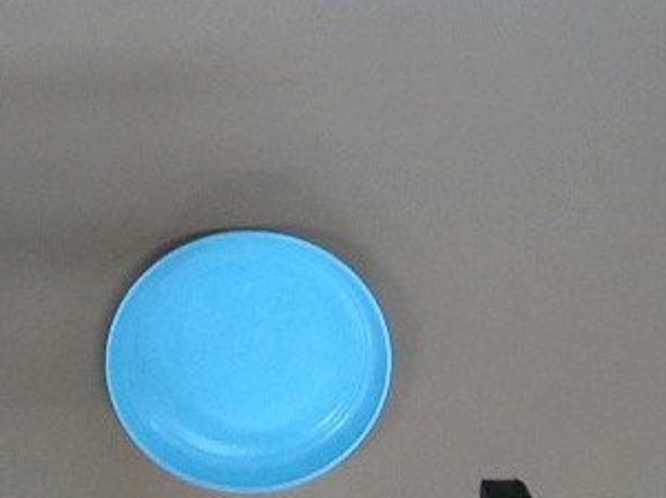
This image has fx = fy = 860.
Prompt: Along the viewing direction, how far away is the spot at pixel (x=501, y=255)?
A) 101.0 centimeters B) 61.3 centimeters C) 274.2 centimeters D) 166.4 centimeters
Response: B

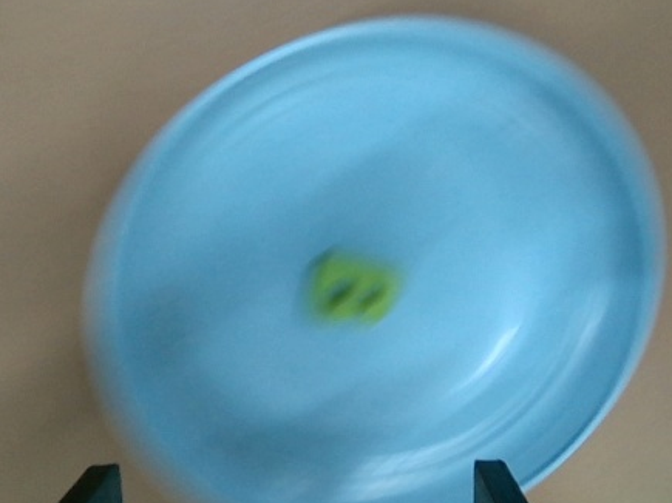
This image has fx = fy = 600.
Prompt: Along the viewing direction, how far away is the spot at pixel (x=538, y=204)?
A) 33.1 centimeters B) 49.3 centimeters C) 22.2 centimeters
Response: C

